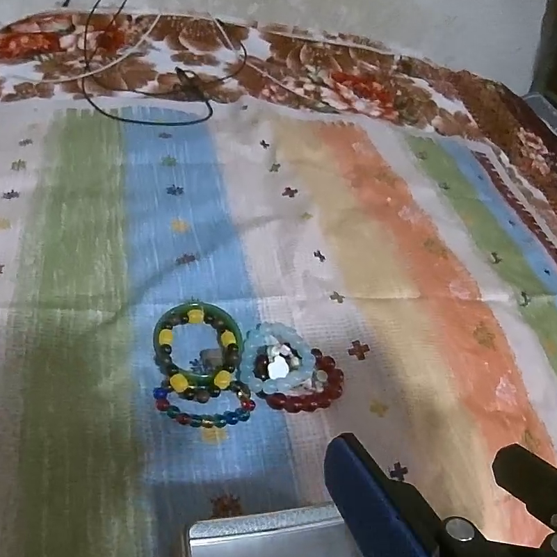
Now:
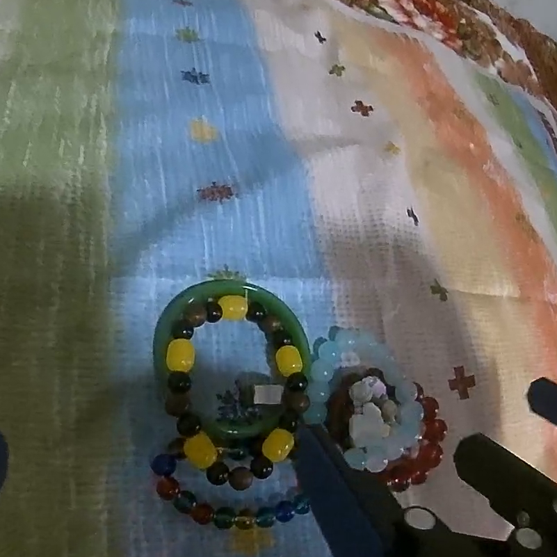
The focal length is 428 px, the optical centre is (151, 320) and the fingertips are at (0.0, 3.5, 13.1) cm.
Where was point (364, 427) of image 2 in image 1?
[275, 368]
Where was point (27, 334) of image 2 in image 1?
[85, 335]
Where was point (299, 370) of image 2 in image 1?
[233, 342]
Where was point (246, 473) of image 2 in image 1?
[204, 393]
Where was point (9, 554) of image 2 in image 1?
[76, 439]
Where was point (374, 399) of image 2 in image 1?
[281, 354]
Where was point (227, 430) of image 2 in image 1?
[195, 375]
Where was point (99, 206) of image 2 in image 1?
[120, 272]
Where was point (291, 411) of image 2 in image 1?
[228, 361]
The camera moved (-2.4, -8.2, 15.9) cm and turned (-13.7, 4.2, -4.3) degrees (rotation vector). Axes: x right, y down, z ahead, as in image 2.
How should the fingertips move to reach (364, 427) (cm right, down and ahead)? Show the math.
In image 1: (275, 368)
Lens distortion: large, but it mostly cancels out here
Without the rotation = (275, 368) rotated by (13.7, -4.2, 4.3) degrees = (241, 273)
Parallax in y = 273 - 427 = -154 px
Pixels from centre = 273 - 320 = -47 px
Depth = (focal length * move down - pixels from centre * move ahead) / parallax = (428 * (-8.2) - (-47) * 15.9) / (-154) = (-3509.6 - (-747.3)) / (-154) = -2762.3 / (-154) = 17.9 cm
Right of the camera: about 10.0 cm
Down from the camera: about 5.0 cm
Offset = (right, down, depth) - fingertips = (10.0, 5.0, 17.9) - (0.0, 3.5, 13.1) = (10.0, 1.5, 4.8) cm
Would the fingertips close on that exact spot? no
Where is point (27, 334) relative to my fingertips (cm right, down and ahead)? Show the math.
In image 1: (85, 335)
Lens distortion: small
Without the rotation = (85, 335) rotated by (13.7, -4.2, 4.3) degrees = (53, 224)
Parallax in y = 224 - 334 = -110 px
Pixels from centre = 224 - 320 = -96 px
Depth = (focal length * move down - pixels from centre * move ahead) / parallax = (428 * (-8.2) - (-96) * 15.9) / (-110) = (-3509.6 - (-1526.4)) / (-110) = -1983.2 / (-110) = 18.0 cm
Right of the camera: about -5.4 cm
Down from the camera: about 0.6 cm
Offset = (right, down, depth) - fingertips = (-5.4, 0.6, 18.0) - (0.0, 3.5, 13.1) = (-5.4, -2.9, 4.9) cm
Would the fingertips close on that exact spot? no
